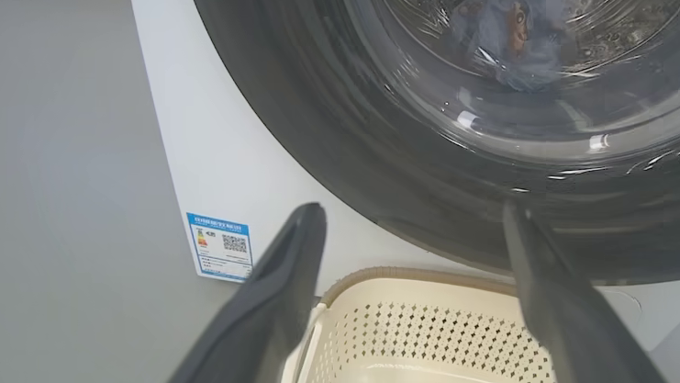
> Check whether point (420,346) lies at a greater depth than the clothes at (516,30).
yes
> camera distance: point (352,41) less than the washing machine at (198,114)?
yes
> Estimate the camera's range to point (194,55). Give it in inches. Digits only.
14.2
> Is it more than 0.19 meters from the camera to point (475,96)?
yes
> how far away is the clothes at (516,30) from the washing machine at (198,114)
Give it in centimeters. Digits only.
28.2
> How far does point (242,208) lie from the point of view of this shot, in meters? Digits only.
0.474
